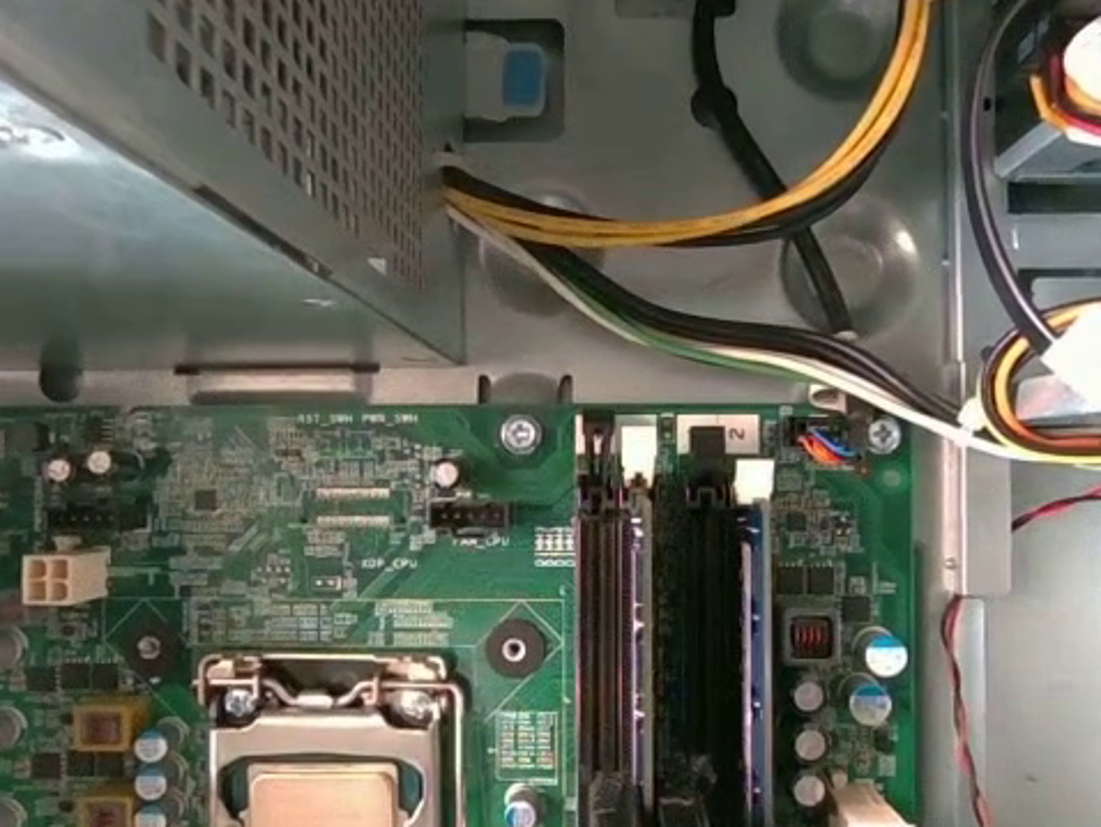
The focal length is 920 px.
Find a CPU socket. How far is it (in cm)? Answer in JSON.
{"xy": [328, 812], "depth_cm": 17.9}
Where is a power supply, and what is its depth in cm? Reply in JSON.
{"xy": [206, 97], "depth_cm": 7.2}
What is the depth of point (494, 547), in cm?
18.5
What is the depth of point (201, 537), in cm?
18.6
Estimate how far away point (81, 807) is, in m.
0.18
